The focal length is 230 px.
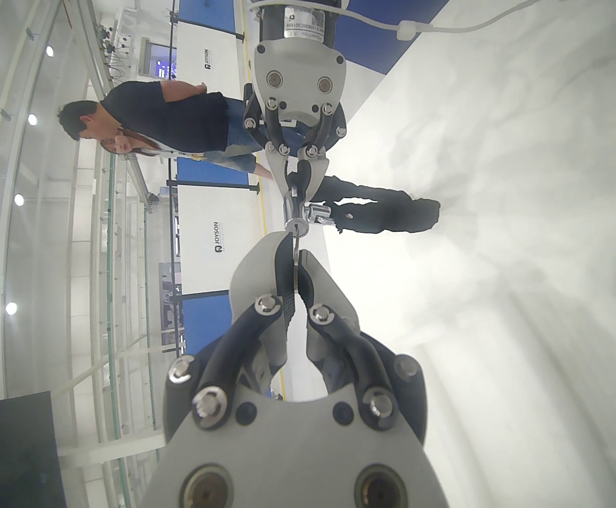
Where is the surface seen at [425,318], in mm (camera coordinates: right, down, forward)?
(197, 100, 357)

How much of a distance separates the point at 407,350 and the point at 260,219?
3.097m

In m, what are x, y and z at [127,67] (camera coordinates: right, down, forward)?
(-4.214, -4.595, 5.225)

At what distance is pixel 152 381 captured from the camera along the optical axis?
14.519 feet

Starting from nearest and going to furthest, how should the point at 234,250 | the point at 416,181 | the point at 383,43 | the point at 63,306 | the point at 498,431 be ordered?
the point at 498,431 < the point at 416,181 < the point at 383,43 < the point at 234,250 < the point at 63,306

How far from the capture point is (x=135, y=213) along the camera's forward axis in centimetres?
515.9

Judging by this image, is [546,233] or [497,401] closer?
[546,233]

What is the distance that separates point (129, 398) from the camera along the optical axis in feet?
13.611

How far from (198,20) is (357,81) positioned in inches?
153.66

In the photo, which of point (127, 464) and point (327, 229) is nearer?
point (327, 229)

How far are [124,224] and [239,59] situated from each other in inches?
160.99

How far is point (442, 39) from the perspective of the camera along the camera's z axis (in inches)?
11.96

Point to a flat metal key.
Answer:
(295, 267)

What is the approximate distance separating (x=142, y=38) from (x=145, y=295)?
236.27 inches

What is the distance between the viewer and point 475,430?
0.924 ft

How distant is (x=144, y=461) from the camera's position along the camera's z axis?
3477 mm

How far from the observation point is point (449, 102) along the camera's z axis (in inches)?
12.08

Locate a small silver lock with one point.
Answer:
(294, 211)

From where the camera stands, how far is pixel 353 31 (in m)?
0.497
